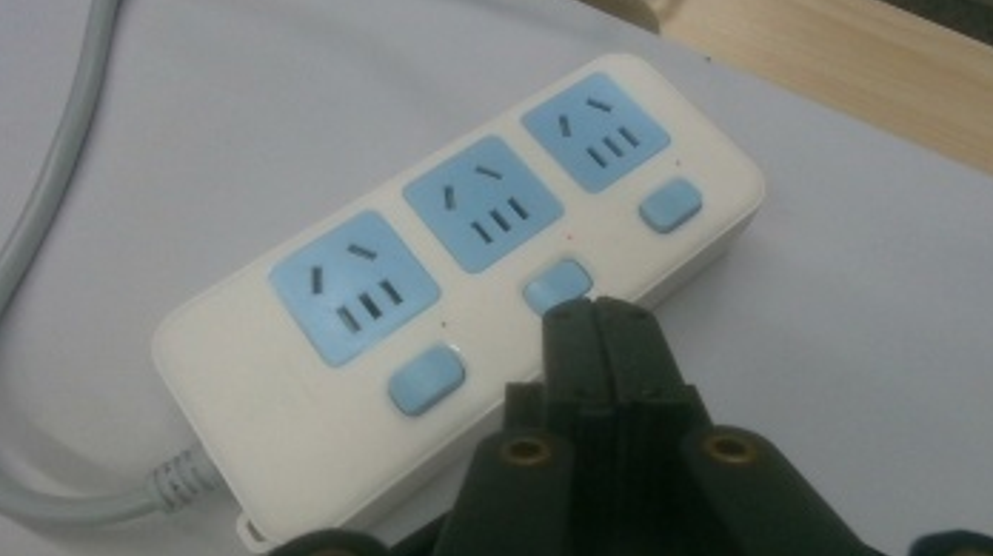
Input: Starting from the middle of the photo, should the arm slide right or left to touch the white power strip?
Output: left
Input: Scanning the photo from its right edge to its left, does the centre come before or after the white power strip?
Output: before
